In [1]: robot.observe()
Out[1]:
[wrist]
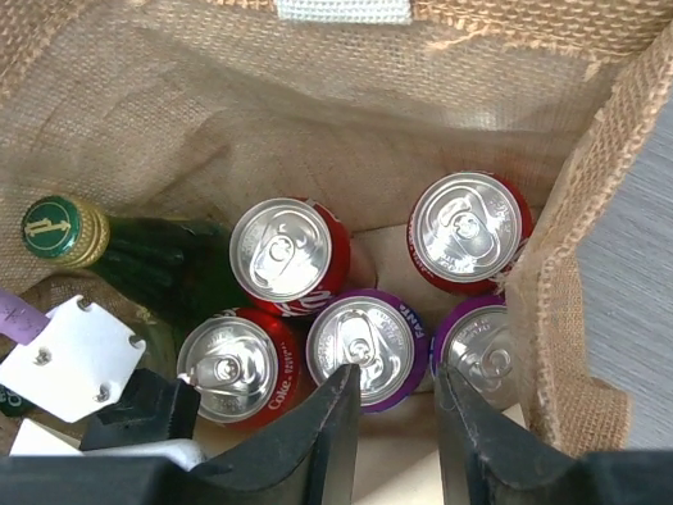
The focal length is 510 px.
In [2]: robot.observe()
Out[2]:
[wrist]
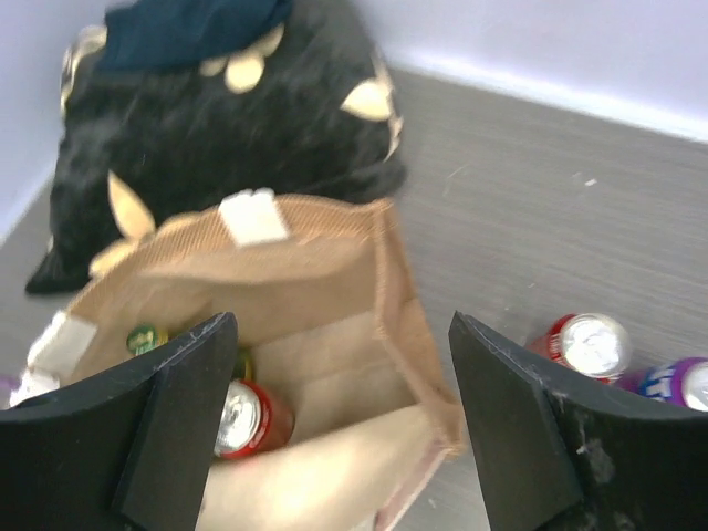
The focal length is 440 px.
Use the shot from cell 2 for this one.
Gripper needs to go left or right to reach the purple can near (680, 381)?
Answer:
right
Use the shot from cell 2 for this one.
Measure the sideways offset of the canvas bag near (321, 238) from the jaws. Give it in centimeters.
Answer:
left 1.6
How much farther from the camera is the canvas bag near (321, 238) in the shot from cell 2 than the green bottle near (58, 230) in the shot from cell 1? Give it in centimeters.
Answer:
9.6
